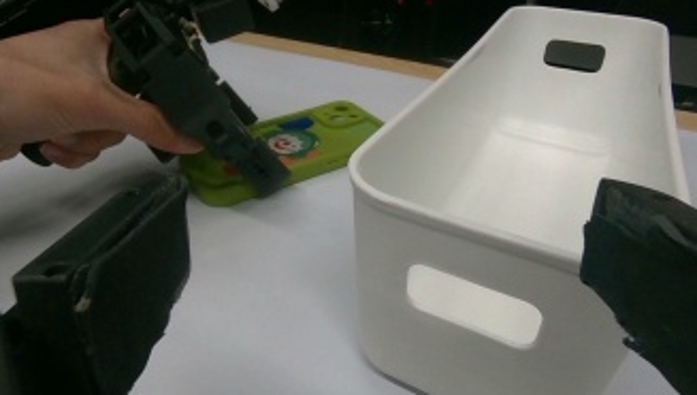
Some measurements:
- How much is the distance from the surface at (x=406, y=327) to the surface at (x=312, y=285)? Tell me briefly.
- ~8.3 cm
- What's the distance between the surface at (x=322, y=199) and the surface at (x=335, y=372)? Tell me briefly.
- Roughly 12.4 cm.
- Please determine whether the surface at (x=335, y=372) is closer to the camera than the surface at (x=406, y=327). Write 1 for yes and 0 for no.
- 0
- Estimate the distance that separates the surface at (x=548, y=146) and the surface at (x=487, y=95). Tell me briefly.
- About 7.4 cm apart.
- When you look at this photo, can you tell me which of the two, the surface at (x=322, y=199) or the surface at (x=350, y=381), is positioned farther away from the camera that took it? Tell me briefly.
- The surface at (x=322, y=199) is further.
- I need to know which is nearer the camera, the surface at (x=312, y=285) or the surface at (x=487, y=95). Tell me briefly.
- That's the surface at (x=312, y=285).
